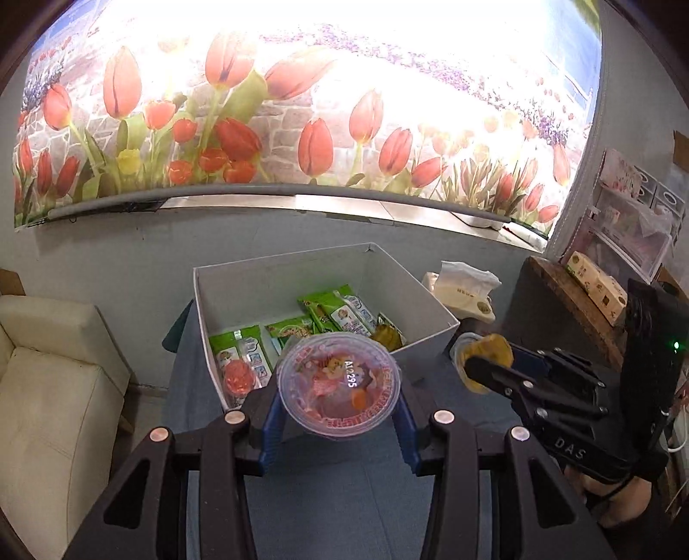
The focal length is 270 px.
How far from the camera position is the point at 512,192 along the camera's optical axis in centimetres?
53.7

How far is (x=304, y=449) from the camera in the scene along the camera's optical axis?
0.895ft

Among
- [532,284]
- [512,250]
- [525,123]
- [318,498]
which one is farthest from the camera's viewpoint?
[532,284]

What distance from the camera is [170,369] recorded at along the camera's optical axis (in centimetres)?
71.0

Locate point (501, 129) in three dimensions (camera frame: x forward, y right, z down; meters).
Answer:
(0.407, 0.350, -0.363)

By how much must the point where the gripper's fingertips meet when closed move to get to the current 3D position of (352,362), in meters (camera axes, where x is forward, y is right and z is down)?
(-0.026, 0.005, -0.009)

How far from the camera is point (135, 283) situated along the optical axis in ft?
1.61

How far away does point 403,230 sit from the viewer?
540 mm

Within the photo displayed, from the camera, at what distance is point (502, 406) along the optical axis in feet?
1.17

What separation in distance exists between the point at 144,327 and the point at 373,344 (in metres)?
0.73

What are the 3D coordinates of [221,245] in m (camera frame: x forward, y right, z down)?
(0.489, -0.238, -0.105)

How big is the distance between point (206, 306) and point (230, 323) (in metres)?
0.05

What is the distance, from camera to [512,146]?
440 millimetres

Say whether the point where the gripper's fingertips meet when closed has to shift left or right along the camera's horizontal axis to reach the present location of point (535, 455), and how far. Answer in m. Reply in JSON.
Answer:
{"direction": "right", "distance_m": 0.058}

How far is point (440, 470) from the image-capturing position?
0.06 meters

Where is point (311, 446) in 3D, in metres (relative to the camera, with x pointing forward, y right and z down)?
(0.277, -0.034, 0.177)

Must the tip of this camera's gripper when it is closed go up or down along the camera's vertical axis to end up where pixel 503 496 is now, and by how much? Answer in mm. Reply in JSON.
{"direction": "down", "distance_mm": 22}

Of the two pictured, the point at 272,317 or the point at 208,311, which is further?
the point at 272,317

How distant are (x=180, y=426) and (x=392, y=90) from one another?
0.58m

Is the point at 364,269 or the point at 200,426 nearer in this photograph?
the point at 200,426

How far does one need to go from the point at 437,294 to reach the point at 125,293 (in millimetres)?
708

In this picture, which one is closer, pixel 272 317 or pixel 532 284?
pixel 272 317

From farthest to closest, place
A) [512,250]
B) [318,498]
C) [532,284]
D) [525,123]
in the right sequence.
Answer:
1. [532,284]
2. [512,250]
3. [525,123]
4. [318,498]

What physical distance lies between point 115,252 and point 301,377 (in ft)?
1.99

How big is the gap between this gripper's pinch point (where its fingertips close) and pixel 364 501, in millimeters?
221

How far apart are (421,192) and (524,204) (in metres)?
0.36

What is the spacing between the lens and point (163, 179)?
13.50 inches
